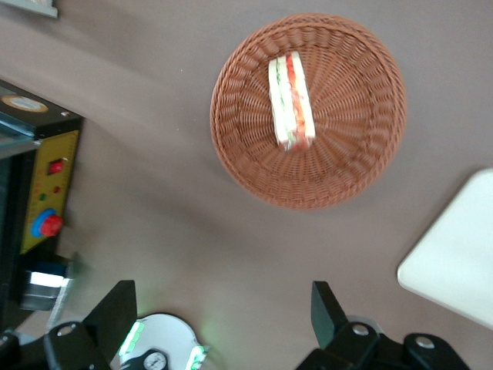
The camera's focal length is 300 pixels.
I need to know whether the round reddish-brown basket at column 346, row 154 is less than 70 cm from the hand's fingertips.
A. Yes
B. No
A.
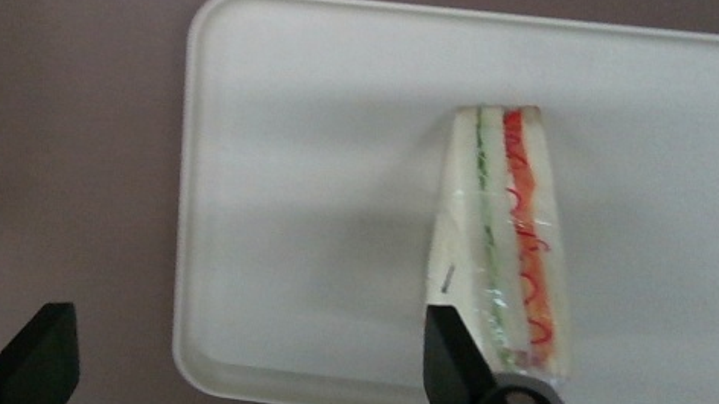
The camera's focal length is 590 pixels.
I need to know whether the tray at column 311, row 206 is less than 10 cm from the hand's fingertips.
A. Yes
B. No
B.
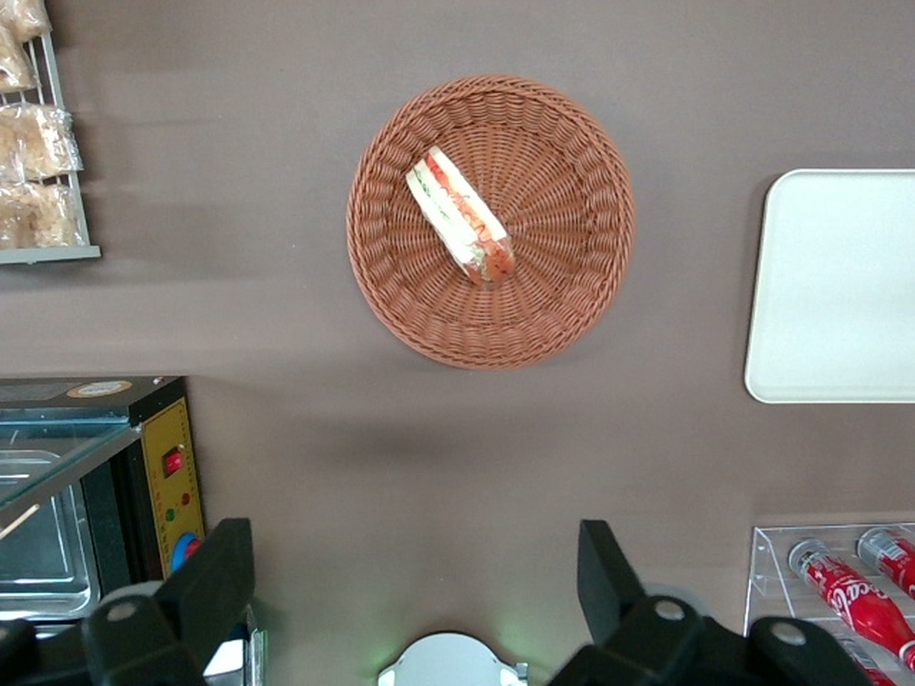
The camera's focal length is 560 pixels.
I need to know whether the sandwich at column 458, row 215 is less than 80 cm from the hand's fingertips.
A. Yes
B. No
A.
